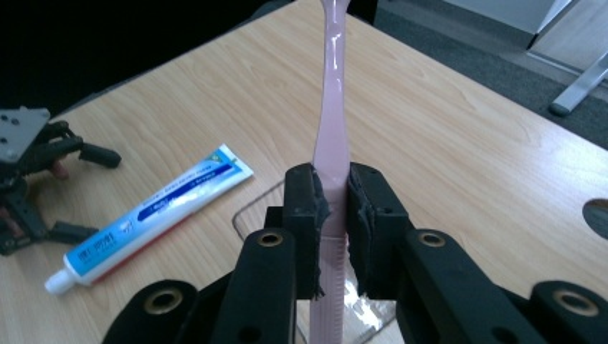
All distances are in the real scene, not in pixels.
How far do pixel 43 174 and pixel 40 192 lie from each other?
0.028 metres

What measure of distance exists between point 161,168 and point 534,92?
1.413 metres

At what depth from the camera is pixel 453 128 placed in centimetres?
37.6

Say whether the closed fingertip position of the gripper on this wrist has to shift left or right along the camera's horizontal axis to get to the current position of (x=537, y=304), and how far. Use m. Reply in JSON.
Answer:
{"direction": "right", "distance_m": 0.034}

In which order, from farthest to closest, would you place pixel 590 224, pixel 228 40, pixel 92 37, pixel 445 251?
1. pixel 92 37
2. pixel 228 40
3. pixel 590 224
4. pixel 445 251

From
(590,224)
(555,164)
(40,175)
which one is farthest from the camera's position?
(40,175)

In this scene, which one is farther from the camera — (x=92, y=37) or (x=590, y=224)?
(x=92, y=37)

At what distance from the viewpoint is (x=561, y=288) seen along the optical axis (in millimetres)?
58

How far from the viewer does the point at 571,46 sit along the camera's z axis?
1335 millimetres

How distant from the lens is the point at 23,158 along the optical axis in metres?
0.269

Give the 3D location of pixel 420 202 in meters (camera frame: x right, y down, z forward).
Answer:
(0.123, 0.031, 0.324)

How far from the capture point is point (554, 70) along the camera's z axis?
126.9 centimetres

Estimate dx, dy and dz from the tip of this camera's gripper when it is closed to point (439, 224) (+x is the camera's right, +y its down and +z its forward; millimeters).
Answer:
(127, 43, 196)

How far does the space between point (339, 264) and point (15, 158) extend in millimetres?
299

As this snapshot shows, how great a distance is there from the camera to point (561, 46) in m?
1.340

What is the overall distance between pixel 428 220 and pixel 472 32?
149.6 cm

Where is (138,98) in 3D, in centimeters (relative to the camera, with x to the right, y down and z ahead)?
(-23.8, -10.8, 44.9)

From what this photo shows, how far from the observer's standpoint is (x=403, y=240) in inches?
2.90

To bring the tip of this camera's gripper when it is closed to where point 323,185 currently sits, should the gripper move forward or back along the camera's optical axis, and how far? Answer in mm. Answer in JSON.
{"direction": "back", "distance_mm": 19}

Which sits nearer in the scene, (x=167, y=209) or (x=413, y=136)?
(x=167, y=209)

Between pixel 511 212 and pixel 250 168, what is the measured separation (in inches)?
11.02

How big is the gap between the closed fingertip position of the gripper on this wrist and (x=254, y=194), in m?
0.241

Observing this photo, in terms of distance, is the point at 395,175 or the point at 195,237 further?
the point at 395,175

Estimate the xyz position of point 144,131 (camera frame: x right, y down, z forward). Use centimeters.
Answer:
(-21.1, -5.5, 41.2)

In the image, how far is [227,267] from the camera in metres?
0.300

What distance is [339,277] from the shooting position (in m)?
0.098

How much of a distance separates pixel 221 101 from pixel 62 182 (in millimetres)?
218
